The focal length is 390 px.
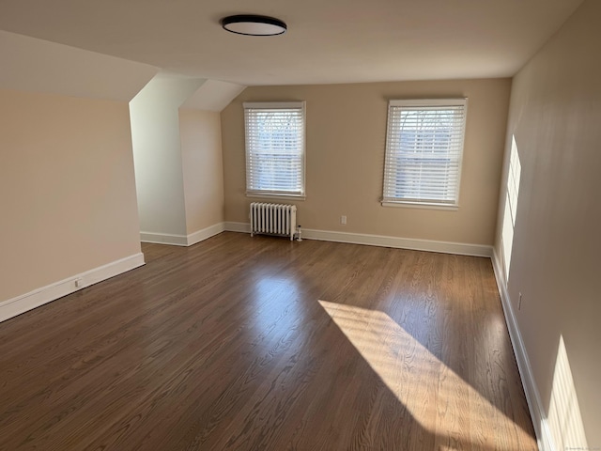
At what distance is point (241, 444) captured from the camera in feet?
6.58

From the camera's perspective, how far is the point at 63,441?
2025 mm

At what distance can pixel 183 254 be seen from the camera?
5.25 meters

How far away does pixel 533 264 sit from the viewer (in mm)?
2551

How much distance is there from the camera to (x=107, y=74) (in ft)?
12.1

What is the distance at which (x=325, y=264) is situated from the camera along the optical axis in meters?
4.87

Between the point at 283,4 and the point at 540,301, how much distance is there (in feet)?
7.26

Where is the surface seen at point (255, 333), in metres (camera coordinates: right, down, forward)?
(-0.36, 0.86, 3.13)

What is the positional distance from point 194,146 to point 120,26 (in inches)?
122

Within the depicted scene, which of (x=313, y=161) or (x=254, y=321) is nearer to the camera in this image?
(x=254, y=321)

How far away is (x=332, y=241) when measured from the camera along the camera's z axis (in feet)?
19.5

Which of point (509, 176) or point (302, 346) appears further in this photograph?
point (509, 176)

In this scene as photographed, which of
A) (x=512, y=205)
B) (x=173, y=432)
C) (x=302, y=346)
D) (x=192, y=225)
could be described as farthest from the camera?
(x=192, y=225)

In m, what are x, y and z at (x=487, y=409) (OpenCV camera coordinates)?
(1.09, 1.06, 2.27)

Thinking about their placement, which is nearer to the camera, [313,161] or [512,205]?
[512,205]

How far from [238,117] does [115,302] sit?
11.2 ft

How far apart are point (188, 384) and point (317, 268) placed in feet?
8.15

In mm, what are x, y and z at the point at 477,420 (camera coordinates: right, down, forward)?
(984, 1083, 2176)

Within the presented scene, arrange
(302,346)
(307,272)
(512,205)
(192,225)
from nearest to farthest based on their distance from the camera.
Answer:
(302,346) → (512,205) → (307,272) → (192,225)

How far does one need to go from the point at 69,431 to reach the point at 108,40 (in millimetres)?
2578

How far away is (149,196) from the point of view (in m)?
5.61

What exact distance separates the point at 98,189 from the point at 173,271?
1.21 m

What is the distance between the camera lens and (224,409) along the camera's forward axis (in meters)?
2.27
